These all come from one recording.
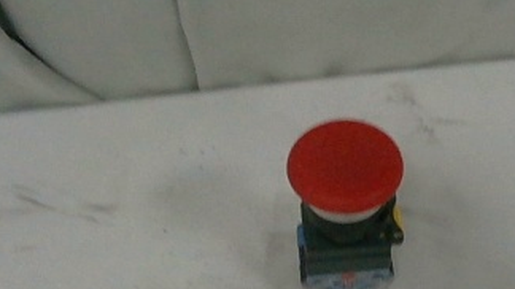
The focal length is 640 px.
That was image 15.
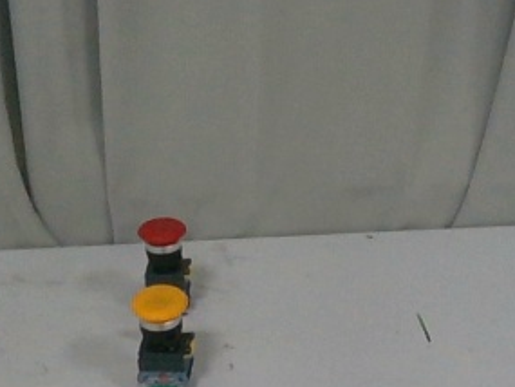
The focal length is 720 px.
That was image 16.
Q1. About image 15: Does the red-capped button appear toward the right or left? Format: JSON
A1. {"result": "right"}

